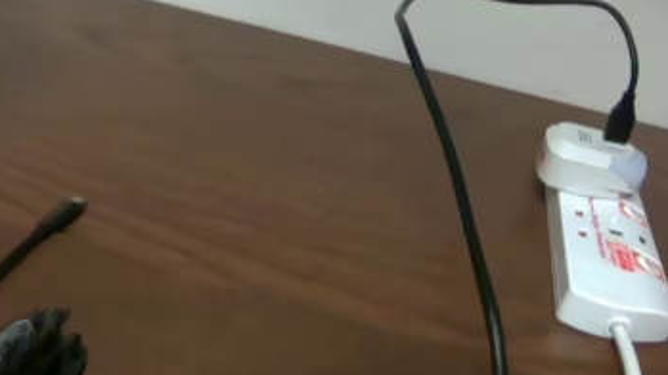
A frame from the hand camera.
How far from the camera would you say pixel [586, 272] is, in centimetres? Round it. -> ~35 centimetres
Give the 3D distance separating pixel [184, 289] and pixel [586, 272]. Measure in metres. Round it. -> ~0.22 metres
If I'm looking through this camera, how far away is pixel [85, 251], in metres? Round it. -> ~0.34 metres
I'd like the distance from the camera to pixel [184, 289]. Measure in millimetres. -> ~331 millimetres
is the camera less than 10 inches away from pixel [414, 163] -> no
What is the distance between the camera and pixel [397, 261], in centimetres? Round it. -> ~37 centimetres
